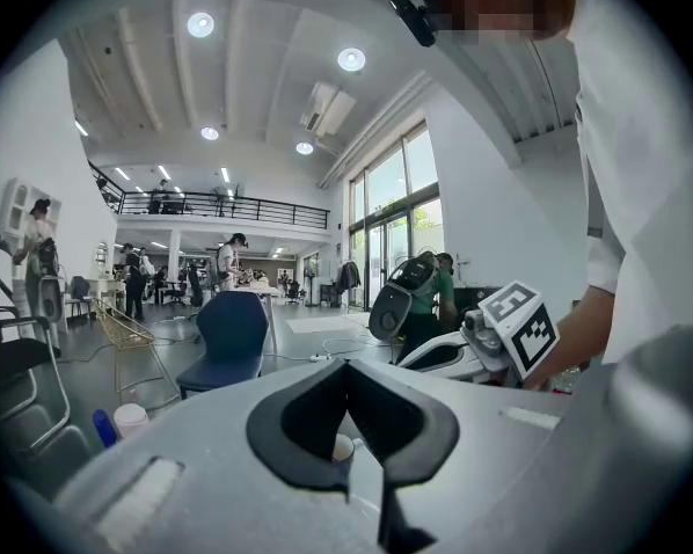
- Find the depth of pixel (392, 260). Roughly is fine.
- roughly 4.1 m
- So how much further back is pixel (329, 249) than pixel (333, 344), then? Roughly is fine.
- roughly 3.7 m
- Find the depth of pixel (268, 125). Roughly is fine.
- roughly 3.9 m
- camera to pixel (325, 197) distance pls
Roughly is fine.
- roughly 6.0 m
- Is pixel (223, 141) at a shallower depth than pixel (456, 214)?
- no
